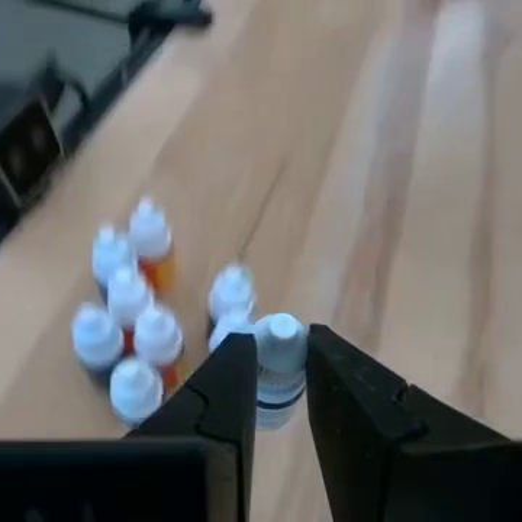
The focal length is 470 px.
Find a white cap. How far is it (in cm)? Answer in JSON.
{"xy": [137, 384], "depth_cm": 15.3}
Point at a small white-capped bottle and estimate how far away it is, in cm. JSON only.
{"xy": [94, 331], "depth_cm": 16.2}
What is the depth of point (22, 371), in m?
0.194
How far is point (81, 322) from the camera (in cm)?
16.2
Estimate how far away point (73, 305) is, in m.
0.213
